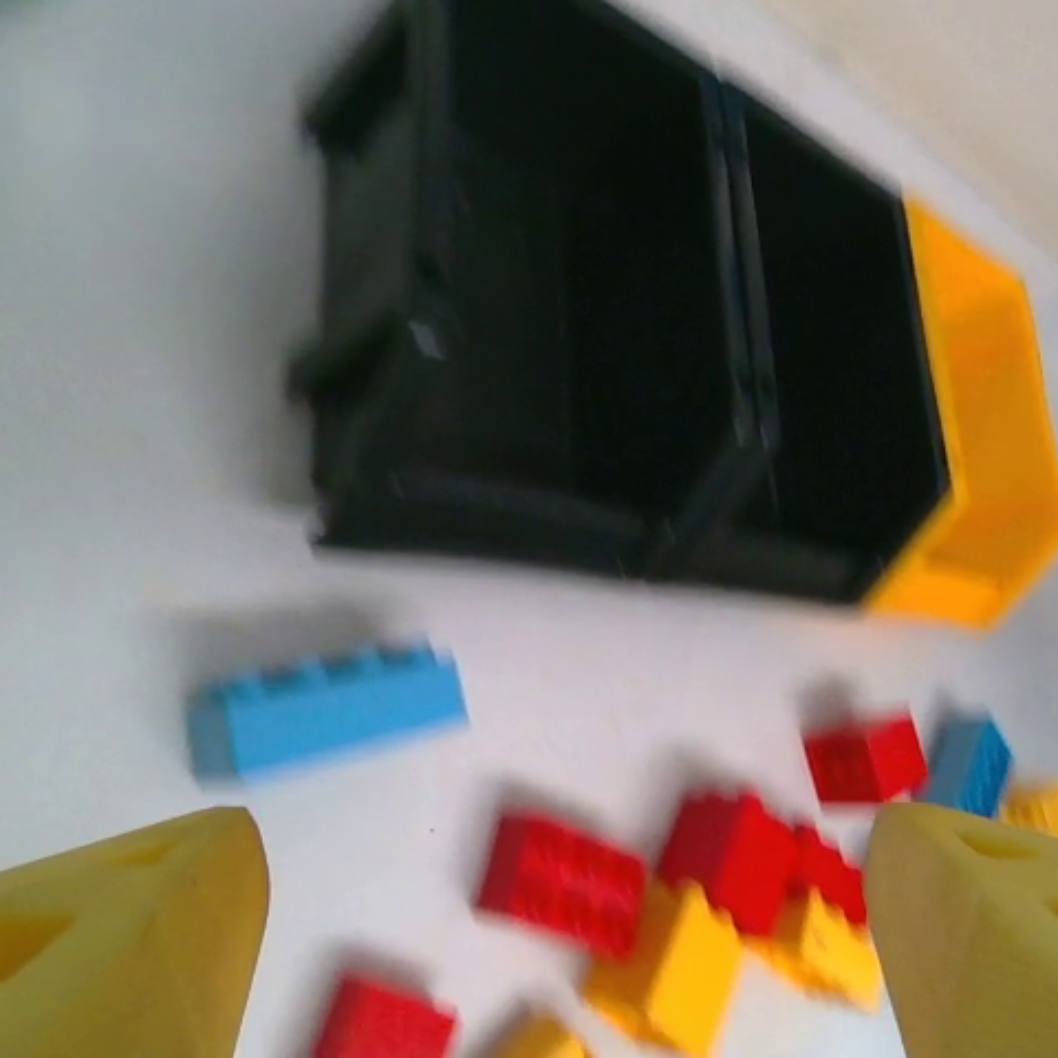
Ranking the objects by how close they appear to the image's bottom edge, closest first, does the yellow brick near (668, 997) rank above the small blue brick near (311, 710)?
yes
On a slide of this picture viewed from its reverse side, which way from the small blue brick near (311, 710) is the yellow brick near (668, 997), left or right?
left
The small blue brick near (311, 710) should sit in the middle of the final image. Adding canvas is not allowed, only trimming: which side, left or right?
right
